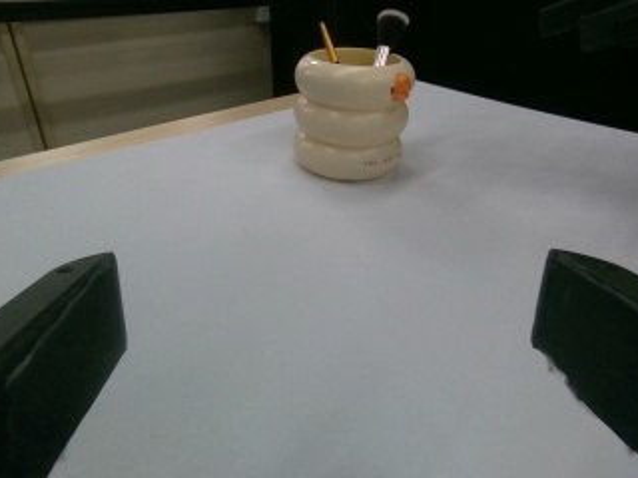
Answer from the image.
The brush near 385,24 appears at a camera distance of 378 mm.
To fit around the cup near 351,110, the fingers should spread 98 mm.
